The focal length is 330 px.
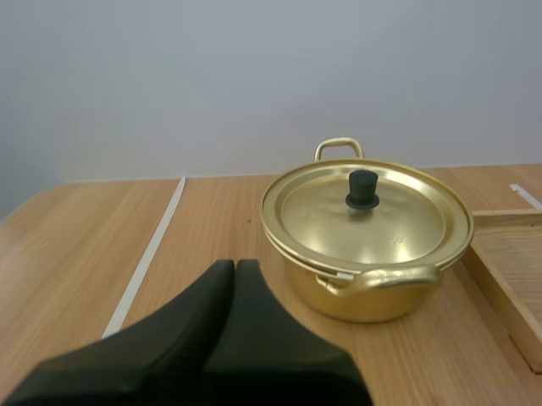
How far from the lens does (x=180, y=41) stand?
0.394 meters

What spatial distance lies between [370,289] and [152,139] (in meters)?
0.383

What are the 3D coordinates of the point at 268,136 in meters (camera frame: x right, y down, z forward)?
(-0.011, -0.092, 0.461)

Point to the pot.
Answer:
[366,244]

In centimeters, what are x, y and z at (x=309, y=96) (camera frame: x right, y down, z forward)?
(4.2, -13.9, 42.9)

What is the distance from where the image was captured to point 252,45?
15.59 inches

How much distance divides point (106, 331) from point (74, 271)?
98 millimetres

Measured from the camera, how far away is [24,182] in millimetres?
501

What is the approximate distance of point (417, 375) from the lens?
0.225 m

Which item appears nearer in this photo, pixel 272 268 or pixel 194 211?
pixel 272 268

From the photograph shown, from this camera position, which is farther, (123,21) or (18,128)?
(18,128)

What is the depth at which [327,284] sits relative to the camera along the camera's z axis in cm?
23.0

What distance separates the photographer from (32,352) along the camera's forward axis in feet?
0.827

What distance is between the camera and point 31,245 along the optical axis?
370 mm

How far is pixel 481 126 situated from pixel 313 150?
23.2cm

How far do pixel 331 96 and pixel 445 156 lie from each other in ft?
0.631

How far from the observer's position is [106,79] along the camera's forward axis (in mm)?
419

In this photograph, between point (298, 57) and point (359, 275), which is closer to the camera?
point (359, 275)
